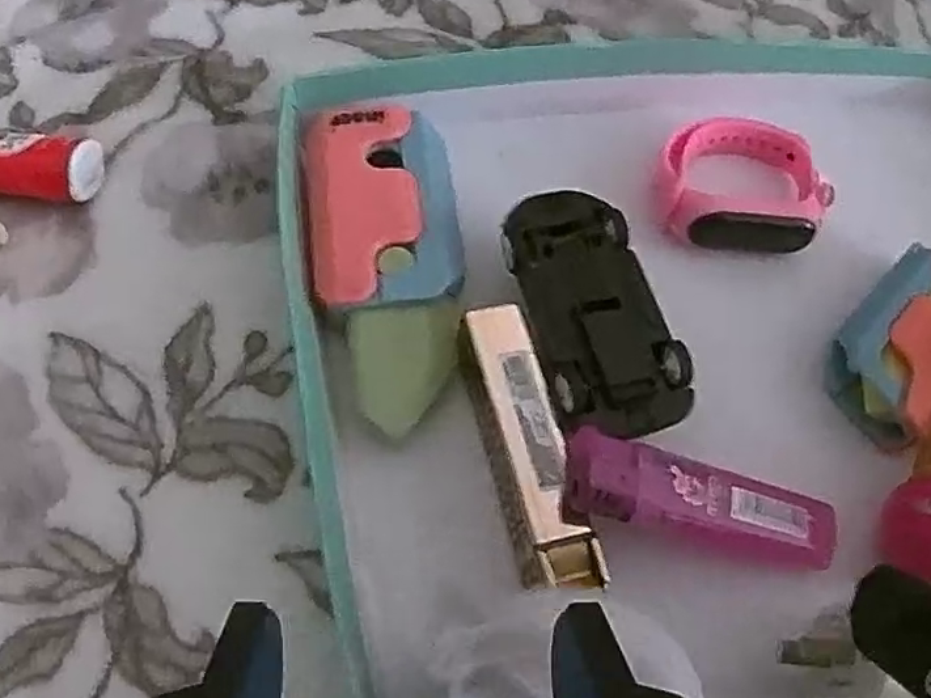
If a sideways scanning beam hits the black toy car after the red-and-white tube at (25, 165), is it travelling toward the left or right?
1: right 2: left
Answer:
1
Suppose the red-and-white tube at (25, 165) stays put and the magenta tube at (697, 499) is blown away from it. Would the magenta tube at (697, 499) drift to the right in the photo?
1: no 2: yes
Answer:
2
